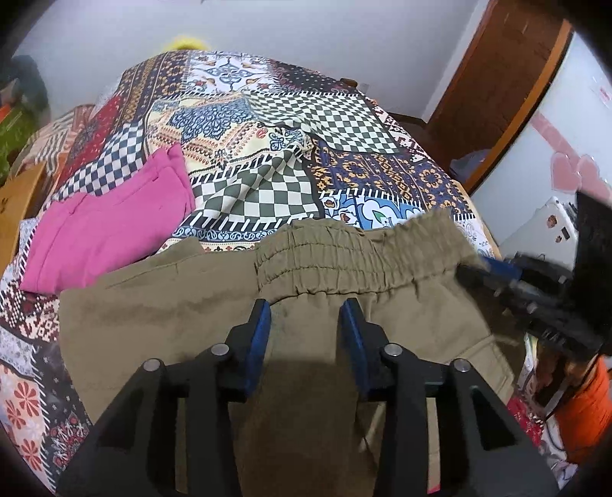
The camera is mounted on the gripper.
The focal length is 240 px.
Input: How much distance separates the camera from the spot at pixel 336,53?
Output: 1.120 m
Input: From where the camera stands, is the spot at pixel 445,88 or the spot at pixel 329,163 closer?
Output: The spot at pixel 329,163
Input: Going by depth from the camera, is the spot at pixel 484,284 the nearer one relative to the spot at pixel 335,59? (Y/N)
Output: Y
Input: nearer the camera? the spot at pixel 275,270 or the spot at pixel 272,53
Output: The spot at pixel 275,270
